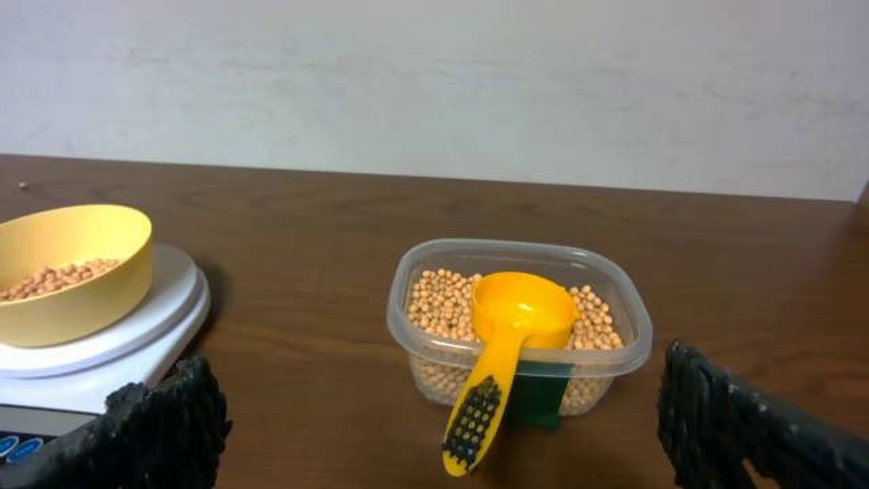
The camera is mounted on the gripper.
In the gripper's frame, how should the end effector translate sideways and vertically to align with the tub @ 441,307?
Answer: right: 1 cm; down: 9 cm
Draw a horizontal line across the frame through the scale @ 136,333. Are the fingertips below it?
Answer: yes
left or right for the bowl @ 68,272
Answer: left
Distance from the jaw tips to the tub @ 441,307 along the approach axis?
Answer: 18 cm
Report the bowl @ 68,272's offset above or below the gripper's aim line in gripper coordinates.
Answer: down: 8 cm
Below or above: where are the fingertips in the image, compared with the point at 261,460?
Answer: above
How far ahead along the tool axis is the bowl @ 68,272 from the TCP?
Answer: 21 cm
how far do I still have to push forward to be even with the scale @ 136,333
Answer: 17 cm
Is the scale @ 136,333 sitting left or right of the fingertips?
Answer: left
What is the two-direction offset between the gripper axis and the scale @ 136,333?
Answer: left: 20 cm; down: 11 cm
